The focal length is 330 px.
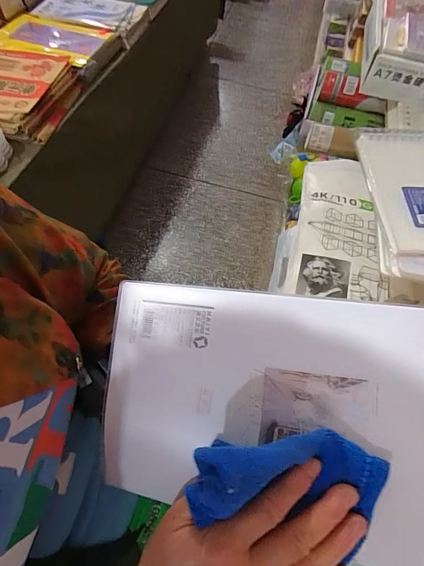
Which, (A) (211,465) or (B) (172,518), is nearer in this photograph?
(A) (211,465)

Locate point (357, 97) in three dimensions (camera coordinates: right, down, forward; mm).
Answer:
(340, -435, 792)

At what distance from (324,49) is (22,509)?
2074mm

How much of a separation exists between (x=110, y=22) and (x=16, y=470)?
1193 millimetres

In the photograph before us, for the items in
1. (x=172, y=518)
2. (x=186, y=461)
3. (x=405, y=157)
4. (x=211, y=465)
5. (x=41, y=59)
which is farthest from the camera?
(x=41, y=59)

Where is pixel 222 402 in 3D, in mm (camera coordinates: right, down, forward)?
(9, 96, 269)

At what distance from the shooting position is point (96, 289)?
0.359m

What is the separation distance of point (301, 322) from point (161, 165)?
1396mm

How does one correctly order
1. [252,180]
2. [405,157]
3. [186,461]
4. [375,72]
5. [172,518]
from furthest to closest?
1. [252,180]
2. [375,72]
3. [405,157]
4. [186,461]
5. [172,518]

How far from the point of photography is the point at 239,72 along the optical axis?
76.03 inches

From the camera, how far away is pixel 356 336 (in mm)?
258

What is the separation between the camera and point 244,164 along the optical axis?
1.552 m

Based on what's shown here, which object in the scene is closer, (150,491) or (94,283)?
(150,491)

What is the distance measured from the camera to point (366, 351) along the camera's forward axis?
25.5 cm

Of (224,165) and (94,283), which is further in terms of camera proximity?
(224,165)

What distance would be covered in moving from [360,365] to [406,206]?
0.512 ft

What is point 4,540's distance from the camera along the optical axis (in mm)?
221

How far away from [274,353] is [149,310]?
4.47 inches

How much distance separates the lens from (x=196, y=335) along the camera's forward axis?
0.281 m

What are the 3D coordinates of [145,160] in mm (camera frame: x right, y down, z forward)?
(-304, -562, 1521)

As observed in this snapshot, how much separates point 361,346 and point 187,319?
0.140 m

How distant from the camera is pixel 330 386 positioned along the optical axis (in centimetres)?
25.6

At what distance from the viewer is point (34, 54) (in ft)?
2.805
